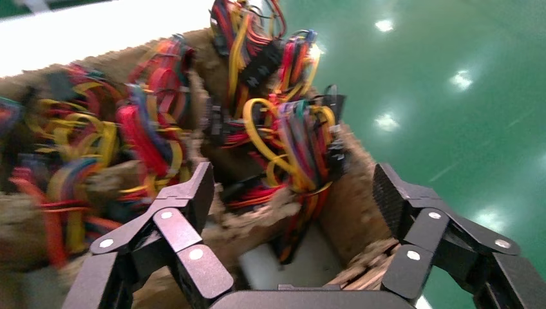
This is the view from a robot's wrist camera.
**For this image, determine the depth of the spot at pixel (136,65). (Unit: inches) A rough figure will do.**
10 inches

